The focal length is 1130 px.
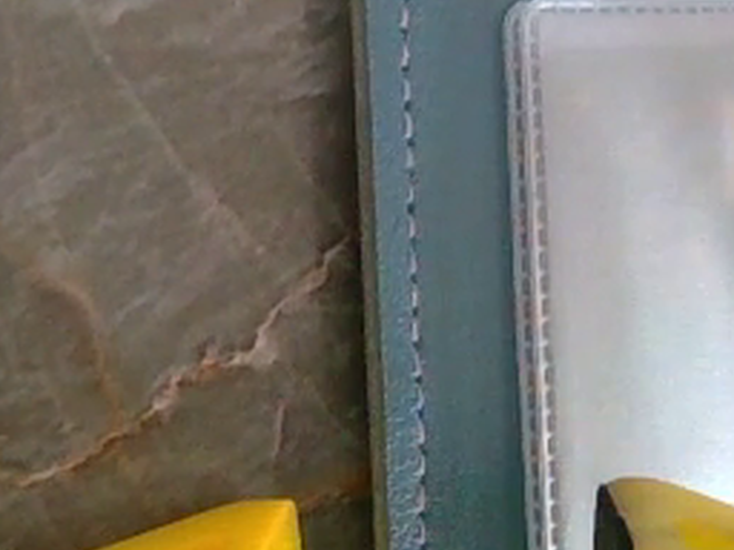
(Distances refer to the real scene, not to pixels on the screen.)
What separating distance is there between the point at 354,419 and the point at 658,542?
0.031m

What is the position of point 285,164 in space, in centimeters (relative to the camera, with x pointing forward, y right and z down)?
(9.6, -0.7, -1.0)

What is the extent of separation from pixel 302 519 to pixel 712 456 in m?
0.041

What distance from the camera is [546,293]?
0.333 feet

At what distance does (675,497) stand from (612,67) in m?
0.039

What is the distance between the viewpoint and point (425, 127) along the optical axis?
96 mm

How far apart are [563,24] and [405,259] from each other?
0.085 ft

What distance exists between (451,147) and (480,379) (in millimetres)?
20

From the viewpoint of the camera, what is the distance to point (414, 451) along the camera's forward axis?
9.8 centimetres

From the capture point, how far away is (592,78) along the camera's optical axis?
0.333 ft

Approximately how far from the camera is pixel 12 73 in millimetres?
84

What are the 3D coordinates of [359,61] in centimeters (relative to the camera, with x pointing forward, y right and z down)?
(9.5, -0.1, -1.8)

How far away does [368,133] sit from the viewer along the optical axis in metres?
0.095

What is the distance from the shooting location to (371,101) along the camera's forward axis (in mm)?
94

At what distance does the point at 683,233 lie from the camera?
0.353 ft

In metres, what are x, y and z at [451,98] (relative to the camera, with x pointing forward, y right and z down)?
(0.096, 0.007, -0.015)

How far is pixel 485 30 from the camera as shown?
97 mm
